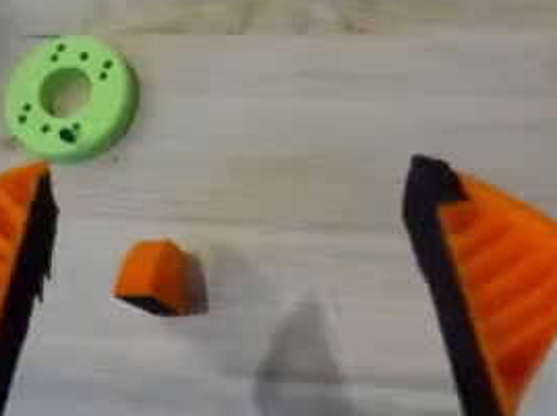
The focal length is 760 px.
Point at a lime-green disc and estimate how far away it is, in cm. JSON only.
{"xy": [69, 125], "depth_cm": 50.3}
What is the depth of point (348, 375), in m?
0.44
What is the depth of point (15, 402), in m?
0.47
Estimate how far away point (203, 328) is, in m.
0.46
